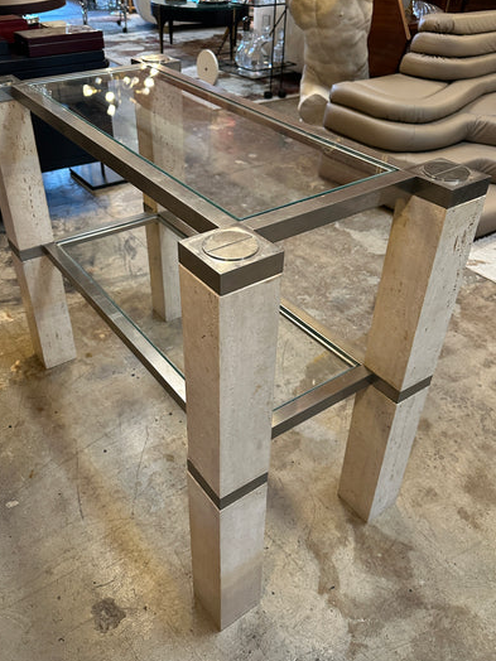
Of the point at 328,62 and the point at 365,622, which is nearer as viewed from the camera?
the point at 365,622

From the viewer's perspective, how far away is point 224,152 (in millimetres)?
1103

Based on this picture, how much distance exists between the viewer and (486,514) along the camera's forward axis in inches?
58.1

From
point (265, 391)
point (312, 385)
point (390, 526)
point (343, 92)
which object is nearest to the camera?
point (265, 391)

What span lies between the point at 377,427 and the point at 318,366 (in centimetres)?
19

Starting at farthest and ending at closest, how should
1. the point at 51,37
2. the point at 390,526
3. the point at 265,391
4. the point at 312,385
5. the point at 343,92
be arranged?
the point at 343,92 → the point at 51,37 → the point at 390,526 → the point at 312,385 → the point at 265,391

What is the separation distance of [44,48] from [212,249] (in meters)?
2.08

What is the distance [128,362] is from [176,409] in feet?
0.88

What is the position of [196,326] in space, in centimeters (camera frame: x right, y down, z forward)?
(-7, -1, 79)

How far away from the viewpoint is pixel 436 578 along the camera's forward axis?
132 centimetres

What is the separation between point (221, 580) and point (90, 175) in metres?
2.52

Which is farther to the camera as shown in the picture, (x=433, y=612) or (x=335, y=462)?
(x=335, y=462)

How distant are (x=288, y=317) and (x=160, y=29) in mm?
4582

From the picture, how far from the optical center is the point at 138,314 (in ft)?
4.68

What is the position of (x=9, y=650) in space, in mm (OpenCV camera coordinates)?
(-476, 637, 1156)

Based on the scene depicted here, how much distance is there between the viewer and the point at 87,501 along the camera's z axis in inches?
57.2

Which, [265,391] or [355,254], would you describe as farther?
[355,254]

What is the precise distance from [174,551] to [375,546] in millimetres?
473

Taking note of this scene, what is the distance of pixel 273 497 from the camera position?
1.49 m

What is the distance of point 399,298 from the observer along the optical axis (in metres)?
1.08

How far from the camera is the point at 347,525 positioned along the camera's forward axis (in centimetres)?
143

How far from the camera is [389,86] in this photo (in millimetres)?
3046

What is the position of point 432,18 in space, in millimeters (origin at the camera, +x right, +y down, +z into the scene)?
(1034, -1753, 3163)
